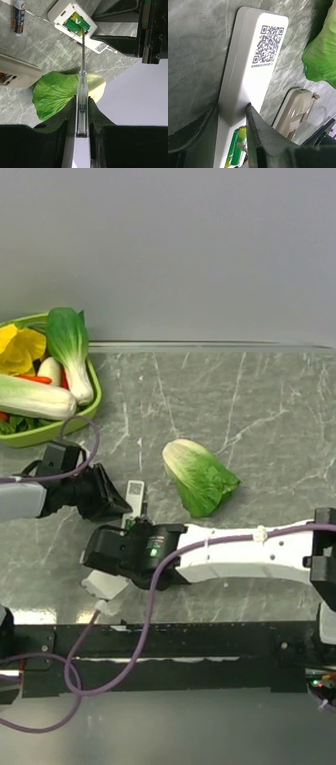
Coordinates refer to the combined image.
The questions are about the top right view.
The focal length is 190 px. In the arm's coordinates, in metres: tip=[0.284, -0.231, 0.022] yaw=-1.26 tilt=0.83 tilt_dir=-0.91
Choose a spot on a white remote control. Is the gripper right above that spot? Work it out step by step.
White remote control: pixel (253, 77)
Where the gripper would land: (232, 108)
Offset right in the image ≈ 0.013 m
Offset up in the image ≈ 0.027 m
Image right, in the arm's axes = (cos(yaw), sin(yaw)) = (cos(-1.26), sin(-1.26)) = (0.306, -0.952)
Image up, in the arm's axes = (-sin(yaw), cos(yaw)) = (0.952, 0.306)
Move = offset right × image right + offset up × image up = 0.013 × (0.306, -0.952) + 0.027 × (0.952, 0.306) = (0.030, -0.004) m
Goal = tip + move = (0.284, -0.231) + (0.030, -0.004) = (0.314, -0.235) m
Length of the move = √(0.030² + (-0.004)²) = 0.030 m
Lined up (within 0.02 m)? 0.030 ≥ 0.02, so no
